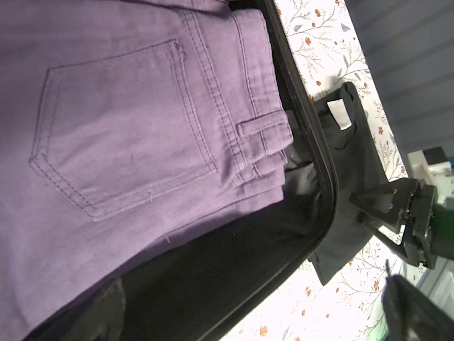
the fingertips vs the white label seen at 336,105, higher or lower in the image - lower
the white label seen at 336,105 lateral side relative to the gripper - right
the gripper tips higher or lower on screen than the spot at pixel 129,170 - lower
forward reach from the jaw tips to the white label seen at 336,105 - 36 cm
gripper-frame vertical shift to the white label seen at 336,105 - down: 6 cm
